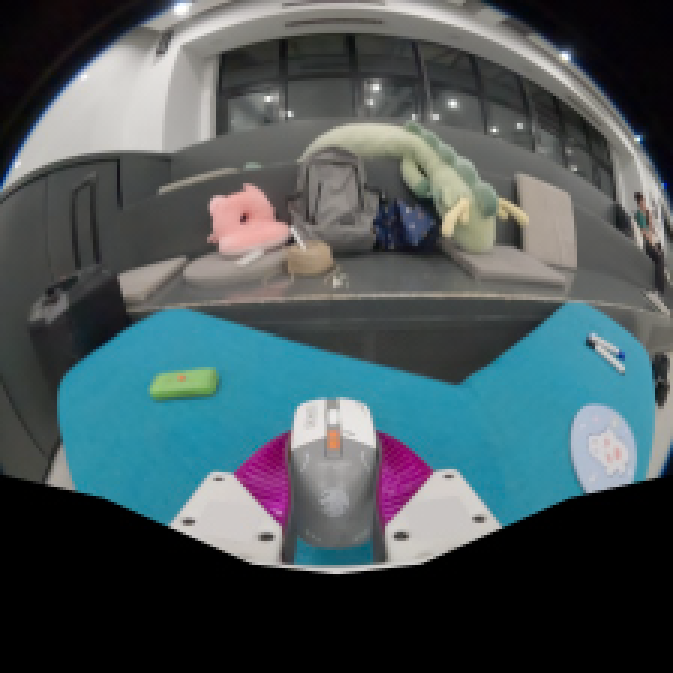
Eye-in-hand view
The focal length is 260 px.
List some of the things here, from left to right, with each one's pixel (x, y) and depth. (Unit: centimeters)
- gray cushion: [139, 283], 77.2 cm
- green case: [205, 380], 33.1 cm
- gray cushion: [208, 271], 78.2 cm
- pink plush pillow: [247, 220], 98.4 cm
- gray backpack: [331, 202], 88.2 cm
- dark blue bag: [401, 226], 92.0 cm
- green dinosaur plush toy: [467, 208], 72.4 cm
- gray cushion: [503, 262], 79.8 cm

